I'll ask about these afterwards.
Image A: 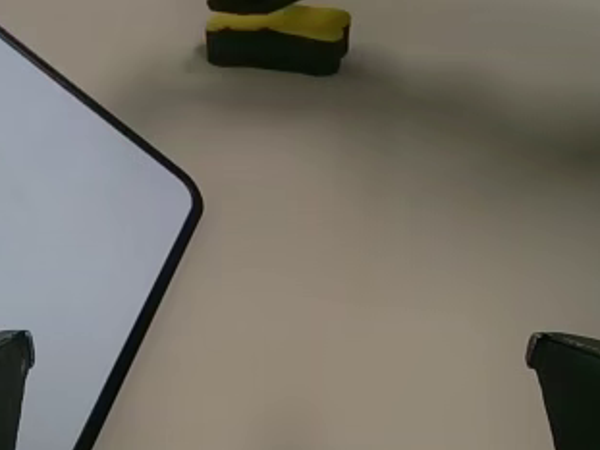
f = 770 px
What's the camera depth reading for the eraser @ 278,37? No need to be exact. roughly 0.35 metres
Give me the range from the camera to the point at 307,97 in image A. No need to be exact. roughly 0.35 metres
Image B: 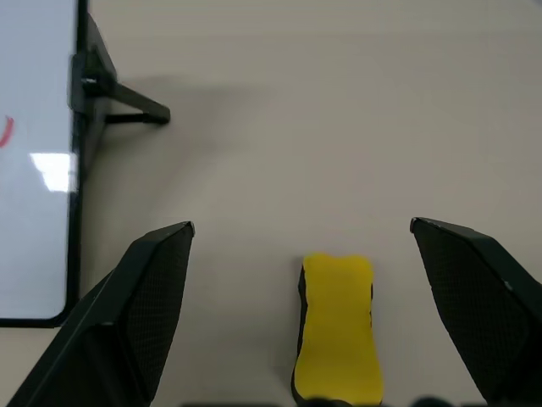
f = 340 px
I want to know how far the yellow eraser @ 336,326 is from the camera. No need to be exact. roughly 0.16 metres
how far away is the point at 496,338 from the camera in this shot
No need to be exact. roughly 0.07 metres
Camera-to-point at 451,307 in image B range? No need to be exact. roughly 0.08 metres
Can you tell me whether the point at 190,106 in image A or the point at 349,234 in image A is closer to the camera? the point at 349,234 in image A
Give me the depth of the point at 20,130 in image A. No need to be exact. roughly 0.24 metres
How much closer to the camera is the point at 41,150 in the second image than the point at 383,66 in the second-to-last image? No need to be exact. 0.21 metres
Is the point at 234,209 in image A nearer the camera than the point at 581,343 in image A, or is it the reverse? the point at 581,343 in image A
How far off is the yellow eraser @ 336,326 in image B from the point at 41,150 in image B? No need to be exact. roughly 0.16 metres
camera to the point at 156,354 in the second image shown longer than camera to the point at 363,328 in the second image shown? no
